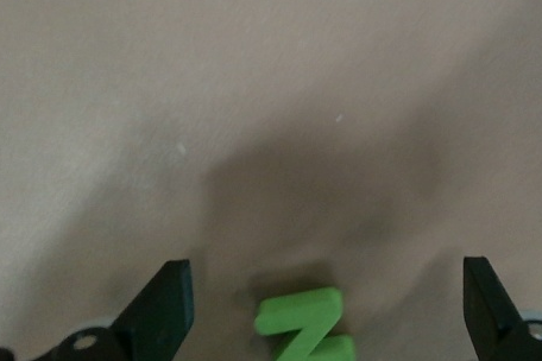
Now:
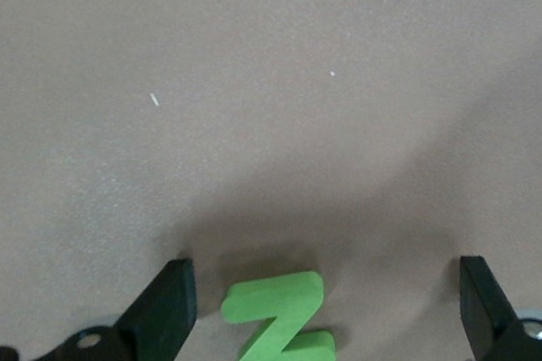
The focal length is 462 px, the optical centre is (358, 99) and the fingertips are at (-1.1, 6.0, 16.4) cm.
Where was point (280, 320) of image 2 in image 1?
[306, 330]
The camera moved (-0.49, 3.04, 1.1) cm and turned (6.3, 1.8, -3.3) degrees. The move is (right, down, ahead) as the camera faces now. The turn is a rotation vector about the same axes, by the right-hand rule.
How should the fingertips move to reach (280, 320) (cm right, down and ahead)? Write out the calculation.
Match in image 1: (306, 330)
Lens distortion: small
Without the rotation = (306, 330) rotated by (-6.3, -1.8, 3.3) degrees = (272, 395)
Parallax in y = 395 − 320 = 75 px
Pixels from centre = 395 − 99 = 296 px
Depth = (focal length × move down − pixels from centre × move ahead) / parallax = (462 × 3.04 − 296 × 1.1) / 75 = (1404.48 − 325.6) / 75 = 1078.88 / 75 = 14.4 cm
Right of the camera = (x − centre x) × depth / focal length = (280 − 358) × 14.4 / 462 = -2.4 cm
Down from the camera = (y − centre y) × depth / focal length = (320 − 99) × 14.4 / 462 = 6.9 cm
From the fingertips = (right, down, depth) − fingertips = (-2.4, 6.9, 14.4) − (-1.1, 6.0, 16.4) = (-1.3, 0.9, -2.0) cm
Between the fingers? yes
